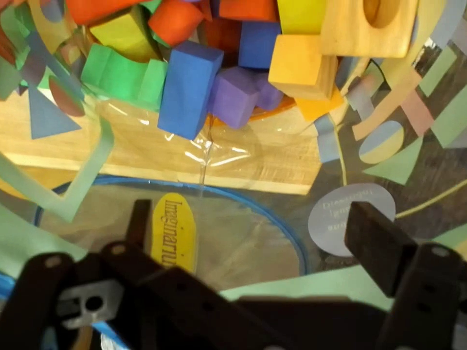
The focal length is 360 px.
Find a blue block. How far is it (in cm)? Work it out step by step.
Pixel: (196, 59)
Edge pixels: (174, 133), (200, 44)
Size in the image = √((200 - 174)² + (133 - 44)²) = 93 px
True size ≈ 8.0 cm
Distance from the camera = focal length · true size / size in the image = 360 · 8.0 / 93 = 31.0 cm
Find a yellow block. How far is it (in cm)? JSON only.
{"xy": [120, 33], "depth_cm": 30.3}
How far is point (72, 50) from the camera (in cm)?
31.5
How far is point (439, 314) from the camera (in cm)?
8.1
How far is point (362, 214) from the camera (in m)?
0.15
